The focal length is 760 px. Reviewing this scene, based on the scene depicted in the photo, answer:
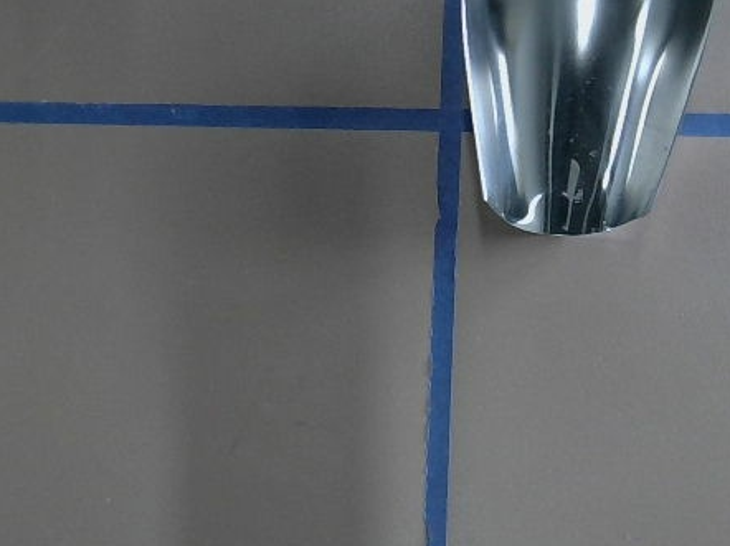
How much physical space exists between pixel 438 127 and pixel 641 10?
0.096 meters

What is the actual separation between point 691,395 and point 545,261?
0.281ft

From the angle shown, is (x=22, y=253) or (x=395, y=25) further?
(x=22, y=253)

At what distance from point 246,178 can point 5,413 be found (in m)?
0.160

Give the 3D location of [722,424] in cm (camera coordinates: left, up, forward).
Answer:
(-15.6, -6.6, 32.9)

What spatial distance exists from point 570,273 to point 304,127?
0.136 meters

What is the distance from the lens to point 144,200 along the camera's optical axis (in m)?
0.356

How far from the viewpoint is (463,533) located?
34.6 centimetres

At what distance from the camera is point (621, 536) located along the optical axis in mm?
337

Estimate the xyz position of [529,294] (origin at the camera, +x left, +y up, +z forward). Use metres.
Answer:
(-0.073, -0.010, 0.336)

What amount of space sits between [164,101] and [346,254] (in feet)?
0.360

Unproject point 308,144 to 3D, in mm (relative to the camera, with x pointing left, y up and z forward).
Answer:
(26, 58, 345)

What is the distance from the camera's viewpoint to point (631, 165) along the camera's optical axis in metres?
0.304

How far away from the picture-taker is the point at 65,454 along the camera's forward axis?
0.366 meters

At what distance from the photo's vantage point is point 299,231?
348 mm

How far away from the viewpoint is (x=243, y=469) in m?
0.357

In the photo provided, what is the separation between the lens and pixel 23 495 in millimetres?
370

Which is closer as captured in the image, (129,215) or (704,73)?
(704,73)

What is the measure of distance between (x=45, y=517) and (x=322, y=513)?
0.433ft

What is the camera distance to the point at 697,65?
292mm
